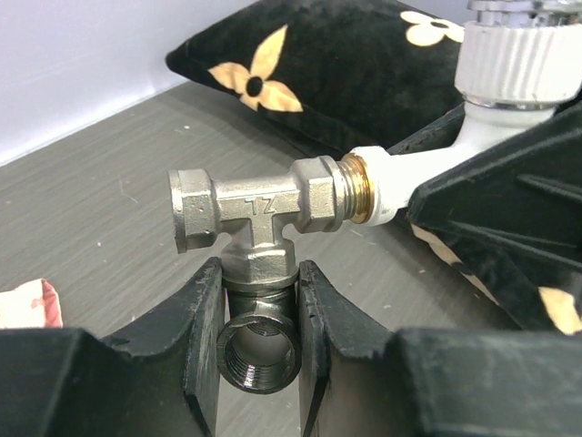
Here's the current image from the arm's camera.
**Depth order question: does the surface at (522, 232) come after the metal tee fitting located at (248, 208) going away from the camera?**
Yes.

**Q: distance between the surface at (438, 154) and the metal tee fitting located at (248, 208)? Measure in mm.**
Around 74 millimeters.

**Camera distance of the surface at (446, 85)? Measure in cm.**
Around 48.8 centimeters.

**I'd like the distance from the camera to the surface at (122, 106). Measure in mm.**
Around 653 millimeters.

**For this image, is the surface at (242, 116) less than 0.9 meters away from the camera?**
Yes.

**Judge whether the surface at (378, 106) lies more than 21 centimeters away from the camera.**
Yes.

